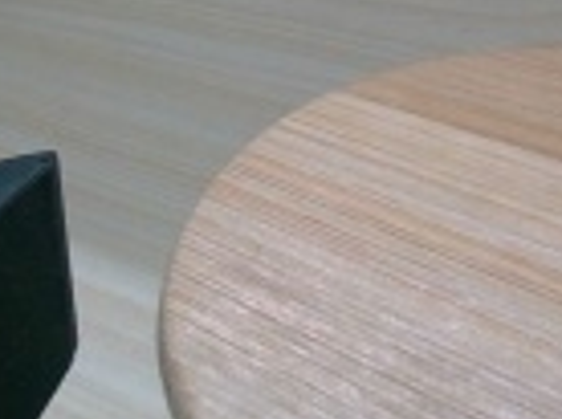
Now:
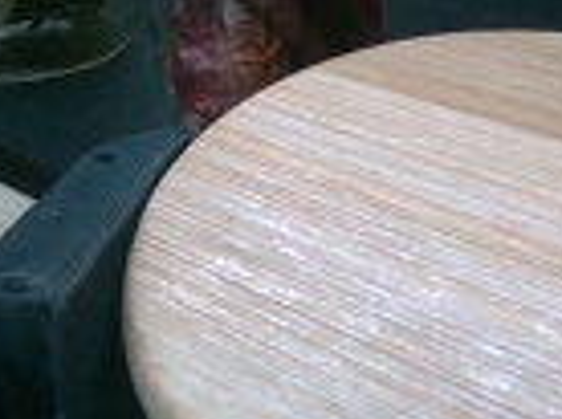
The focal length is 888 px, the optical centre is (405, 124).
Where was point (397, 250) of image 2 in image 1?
moved
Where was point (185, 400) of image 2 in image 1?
on the gripper
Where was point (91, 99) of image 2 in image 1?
out of view
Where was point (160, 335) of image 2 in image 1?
on the gripper
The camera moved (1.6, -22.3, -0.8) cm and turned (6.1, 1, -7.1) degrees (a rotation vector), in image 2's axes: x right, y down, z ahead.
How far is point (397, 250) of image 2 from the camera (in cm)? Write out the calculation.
In image 1: it moved, so can't triangulate
Estimated depth ≈ 6.4 cm
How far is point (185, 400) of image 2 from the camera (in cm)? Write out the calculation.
In image 1: it moves with the camera, so can't triangulate
Estimated depth ≈ 5.5 cm
